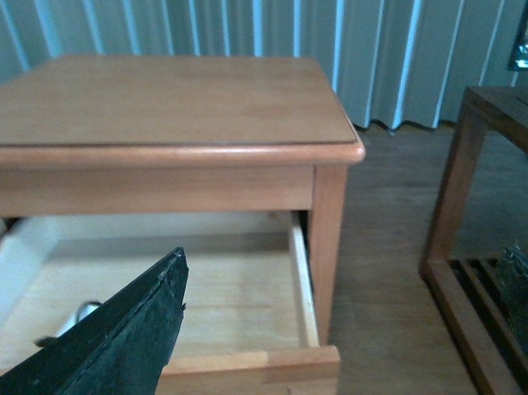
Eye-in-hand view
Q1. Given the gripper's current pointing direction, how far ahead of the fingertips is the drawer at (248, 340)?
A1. About 18.3 centimeters

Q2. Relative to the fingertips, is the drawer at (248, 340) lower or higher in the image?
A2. Lower

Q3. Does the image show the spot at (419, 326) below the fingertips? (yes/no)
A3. Yes

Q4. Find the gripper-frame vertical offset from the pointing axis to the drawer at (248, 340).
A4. 29.0 centimeters down

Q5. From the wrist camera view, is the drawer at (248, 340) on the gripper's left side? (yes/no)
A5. Yes

